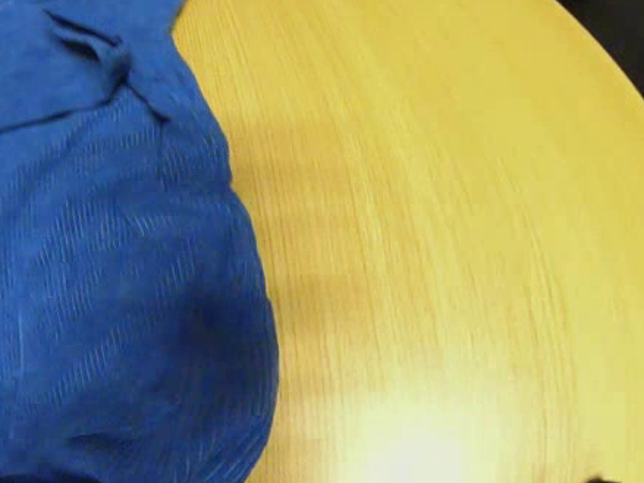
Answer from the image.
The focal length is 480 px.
If I'm looking through this camera, how far away is the spot at pixel (496,201)?
=> 27.6 centimetres
If I'm looking through this camera, how far away is the round table @ (484,222)?
=> 26.8 centimetres
If I'm looking through this camera, how far away is the spot at pixel (342,9)?
=> 34.6 centimetres
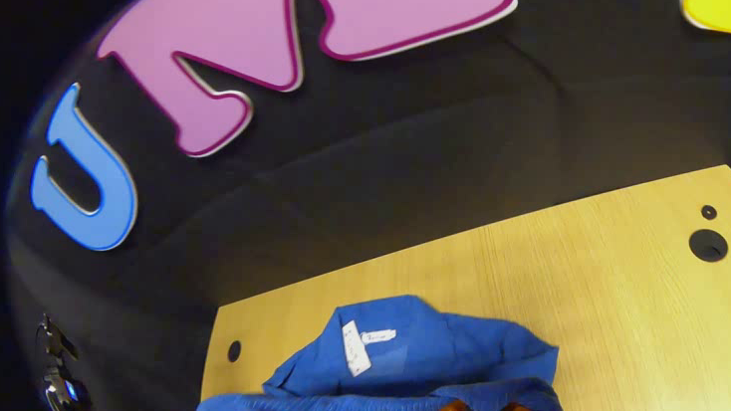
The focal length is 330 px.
If I'm looking through this camera, how far away is the garment @ (394,377)?
=> 33.0 centimetres
If I'm looking through this camera, how far away is the spot at pixel (668,354)?
=> 16.8 centimetres
If I'm looking through this camera, how far away is the spot at pixel (557,308)?
=> 28.8 centimetres
